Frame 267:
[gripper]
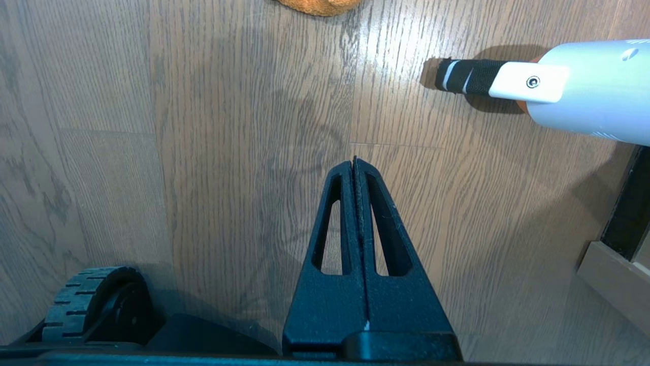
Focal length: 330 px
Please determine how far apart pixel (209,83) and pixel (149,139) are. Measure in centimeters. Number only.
11.3

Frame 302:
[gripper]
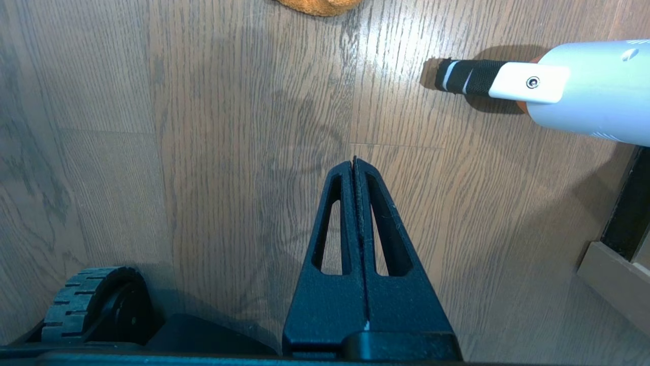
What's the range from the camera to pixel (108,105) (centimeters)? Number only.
41.3

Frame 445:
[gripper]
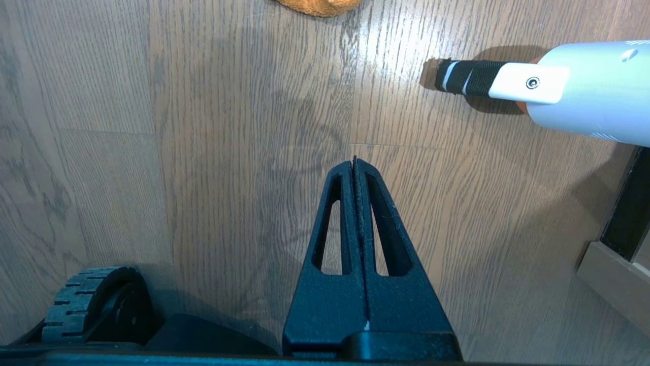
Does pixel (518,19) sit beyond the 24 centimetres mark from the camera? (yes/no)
yes

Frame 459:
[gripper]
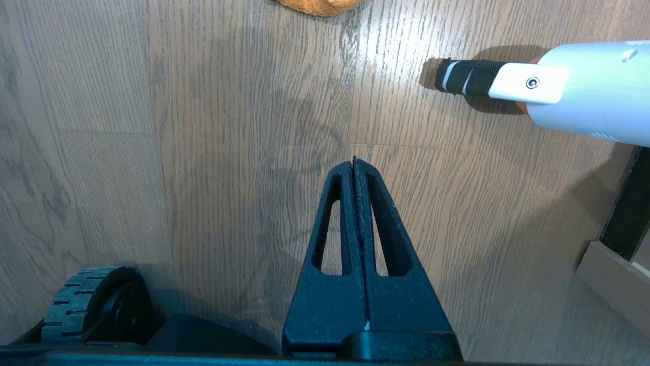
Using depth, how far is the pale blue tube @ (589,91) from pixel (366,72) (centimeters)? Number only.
22.3

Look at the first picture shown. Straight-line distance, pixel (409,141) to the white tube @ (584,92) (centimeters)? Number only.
19.9

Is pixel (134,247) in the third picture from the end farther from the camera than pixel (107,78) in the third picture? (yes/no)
yes

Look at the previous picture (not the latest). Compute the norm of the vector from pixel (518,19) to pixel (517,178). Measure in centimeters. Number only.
20.2

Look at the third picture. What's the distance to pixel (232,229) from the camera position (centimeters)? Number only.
47.1

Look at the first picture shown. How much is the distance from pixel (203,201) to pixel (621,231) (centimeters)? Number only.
58.6

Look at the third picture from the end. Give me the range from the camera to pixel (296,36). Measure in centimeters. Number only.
38.2

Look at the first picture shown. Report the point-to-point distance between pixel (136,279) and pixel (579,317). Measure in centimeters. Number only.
72.0

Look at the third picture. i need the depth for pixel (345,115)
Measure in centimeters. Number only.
41.3

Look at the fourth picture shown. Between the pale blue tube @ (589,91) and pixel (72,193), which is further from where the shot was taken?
pixel (72,193)

